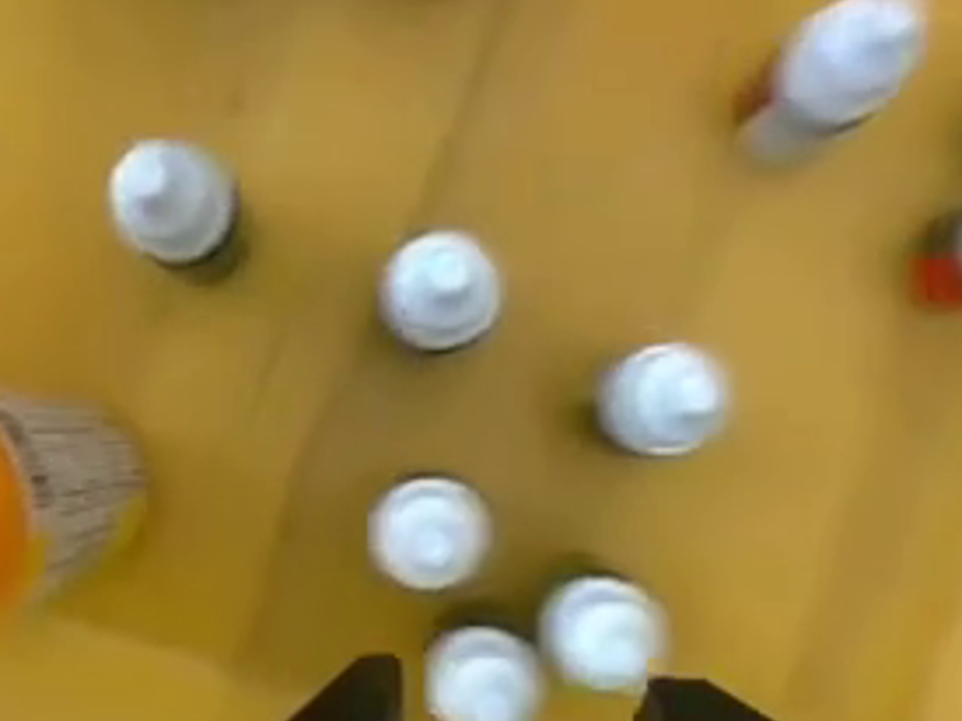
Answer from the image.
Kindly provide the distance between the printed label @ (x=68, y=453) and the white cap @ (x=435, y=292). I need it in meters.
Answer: 0.058m
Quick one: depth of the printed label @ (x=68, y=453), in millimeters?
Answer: 165mm
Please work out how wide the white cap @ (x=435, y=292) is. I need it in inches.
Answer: 0.7in
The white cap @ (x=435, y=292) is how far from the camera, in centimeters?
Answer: 16.4cm
